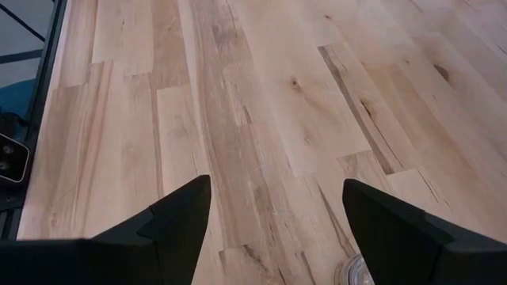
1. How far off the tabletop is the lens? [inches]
around 9.7 inches
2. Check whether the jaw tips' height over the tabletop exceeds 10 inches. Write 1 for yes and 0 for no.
0
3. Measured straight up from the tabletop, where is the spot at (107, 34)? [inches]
around 0.0 inches
